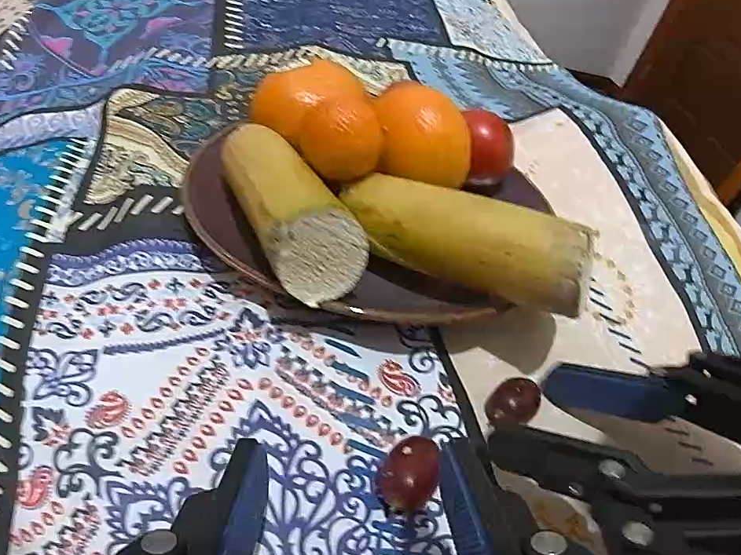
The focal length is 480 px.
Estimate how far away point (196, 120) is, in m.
0.28
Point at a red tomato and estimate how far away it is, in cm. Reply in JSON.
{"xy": [488, 131], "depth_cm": 24.6}
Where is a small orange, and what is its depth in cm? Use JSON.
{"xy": [339, 135], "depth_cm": 18.6}
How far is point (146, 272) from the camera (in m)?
0.19
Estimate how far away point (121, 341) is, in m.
0.17
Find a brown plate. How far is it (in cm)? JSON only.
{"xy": [396, 294], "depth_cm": 19.7}
